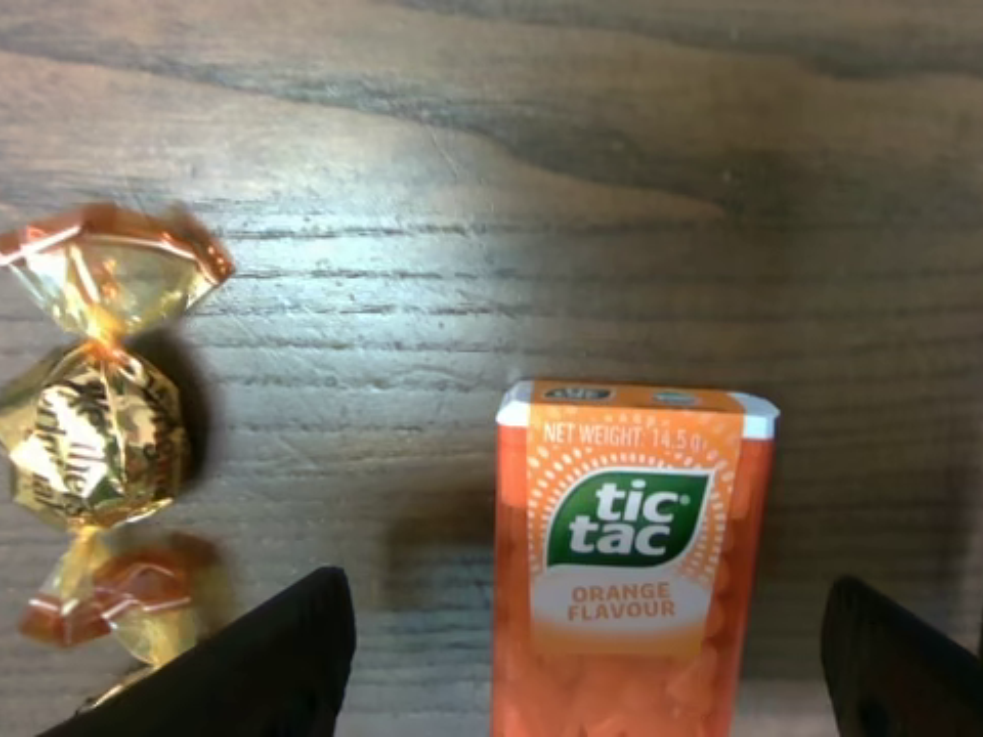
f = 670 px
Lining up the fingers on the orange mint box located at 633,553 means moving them 0.8 cm to the right and 1.2 cm up.
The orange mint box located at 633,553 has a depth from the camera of 9.1 cm.
